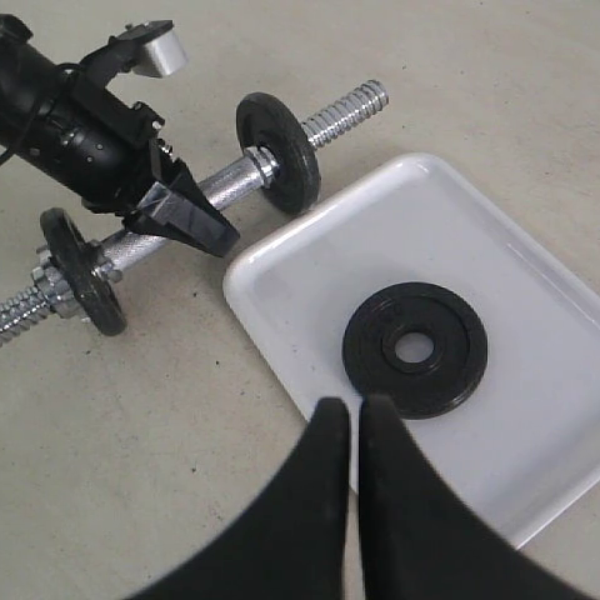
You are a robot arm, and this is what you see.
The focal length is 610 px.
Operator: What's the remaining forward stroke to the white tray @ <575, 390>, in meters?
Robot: Around 0.224 m to go.
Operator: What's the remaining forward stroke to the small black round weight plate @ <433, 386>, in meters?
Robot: Around 0.222 m to go.
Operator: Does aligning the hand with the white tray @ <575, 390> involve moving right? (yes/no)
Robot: Yes.
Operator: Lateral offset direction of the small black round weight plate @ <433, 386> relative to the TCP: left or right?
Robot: Should be right.
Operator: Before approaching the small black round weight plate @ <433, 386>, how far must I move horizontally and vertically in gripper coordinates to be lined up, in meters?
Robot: The gripper should go 0.047 m right and 0.121 m down.
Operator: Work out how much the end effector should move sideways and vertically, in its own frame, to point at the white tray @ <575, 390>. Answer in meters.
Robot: The sideways and vertical offset from the gripper's axis to the white tray @ <575, 390> is 0.133 m right and 0.125 m down.
